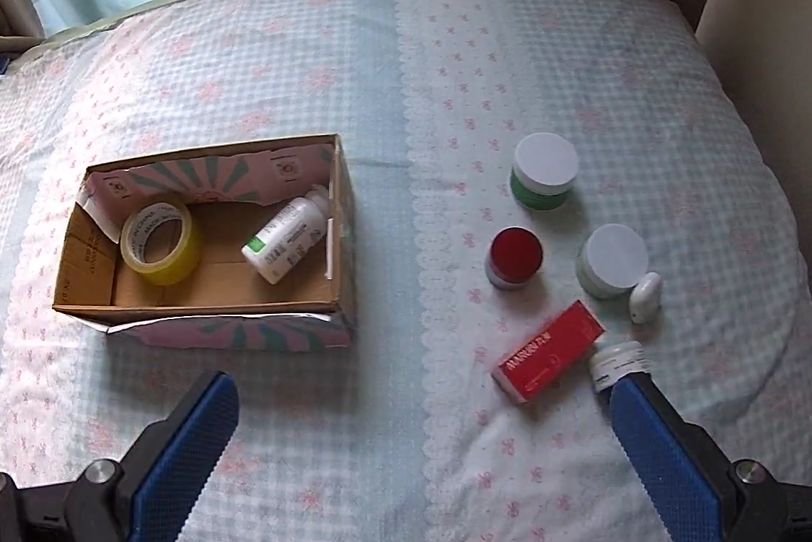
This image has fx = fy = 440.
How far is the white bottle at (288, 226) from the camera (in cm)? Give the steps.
Real size ≈ 4.7 cm
Edges: (276, 214), (309, 248)
Size in the image = sqrt((309 - 276)^2 + (248 - 214)^2) = 47 px
Distance = focal length * real size / size in the image = 440 * 4.7 / 47 = 44.0 cm
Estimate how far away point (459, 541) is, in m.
0.34
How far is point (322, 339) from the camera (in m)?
0.39
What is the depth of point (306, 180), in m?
0.45
